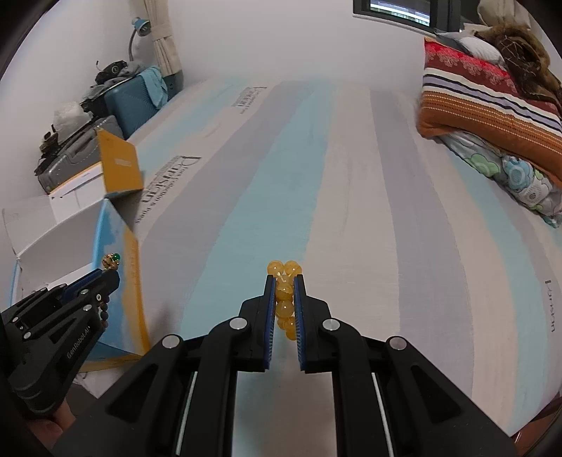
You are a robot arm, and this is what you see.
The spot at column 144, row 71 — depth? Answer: around 718 mm
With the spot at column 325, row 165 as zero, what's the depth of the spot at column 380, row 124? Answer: around 163 mm
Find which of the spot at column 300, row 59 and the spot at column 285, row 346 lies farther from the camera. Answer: the spot at column 300, row 59
